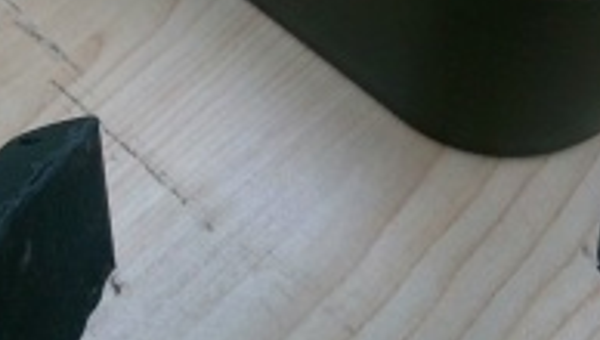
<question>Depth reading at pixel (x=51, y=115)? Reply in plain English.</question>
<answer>Maybe 20 cm.</answer>
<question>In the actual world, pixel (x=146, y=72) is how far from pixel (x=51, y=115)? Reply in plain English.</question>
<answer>Somewhere around 3 cm.</answer>
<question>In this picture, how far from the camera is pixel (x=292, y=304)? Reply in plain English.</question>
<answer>17 cm from the camera.</answer>
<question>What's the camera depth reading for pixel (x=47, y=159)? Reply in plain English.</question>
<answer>That's 9 cm.</answer>
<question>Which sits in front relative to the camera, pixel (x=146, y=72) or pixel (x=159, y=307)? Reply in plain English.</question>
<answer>That's pixel (x=159, y=307).</answer>
